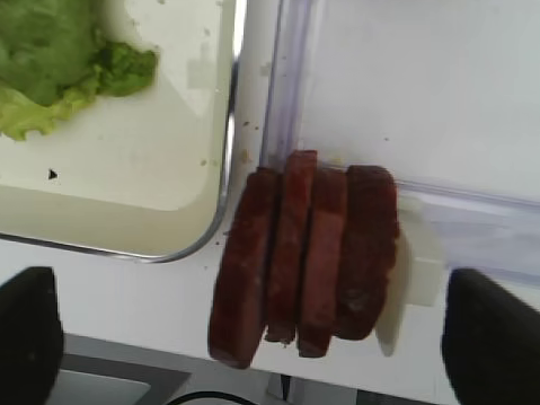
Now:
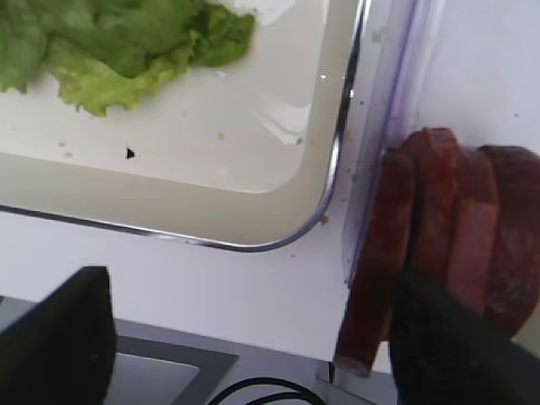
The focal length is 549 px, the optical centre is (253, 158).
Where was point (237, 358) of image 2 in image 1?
[189, 375]
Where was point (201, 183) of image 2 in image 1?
[117, 201]
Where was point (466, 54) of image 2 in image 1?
[340, 86]
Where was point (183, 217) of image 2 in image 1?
[97, 231]
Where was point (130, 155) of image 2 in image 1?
[52, 175]
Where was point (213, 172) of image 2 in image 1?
[128, 190]
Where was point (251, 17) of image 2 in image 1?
[152, 53]
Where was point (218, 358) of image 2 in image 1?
[168, 375]
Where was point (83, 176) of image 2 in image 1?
[9, 195]
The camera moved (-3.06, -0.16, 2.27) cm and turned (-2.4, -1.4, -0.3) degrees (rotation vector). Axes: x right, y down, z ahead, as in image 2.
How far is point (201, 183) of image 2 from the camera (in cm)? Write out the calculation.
Same point in image 1: (117, 201)
Lens distortion: small
Corrected for the turn = (117, 201) rotated by (2.4, 1.4, 0.3) degrees = (131, 177)
Disparity in x = 131 - 201 = -70 px
Pixels from centre = 131 - 253 = -122 px
Depth = (focal length × move right - pixels from centre × move ahead) / disparity = (549 × (-3.06) - (-122) × 2.27) / (-70) = (-1679.94 - (-276.94)) / (-70) = -1403 / (-70) = 20.0 cm
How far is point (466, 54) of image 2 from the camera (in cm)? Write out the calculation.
Same point in image 1: (340, 86)
Lens distortion: small
Corrected for the turn = (340, 86) rotated by (2.4, 1.4, 0.3) degrees = (355, 63)
Disparity in x = 355 - 466 = -111 px
Pixels from centre = 355 - 253 = 102 px
Depth = (focal length × move right - pixels from centre × move ahead) / disparity = (549 × (-3.06) - 102 × 2.27) / (-111) = (-1679.94 - 231.54) / (-111) = -1911.48 / (-111) = 17.2 cm
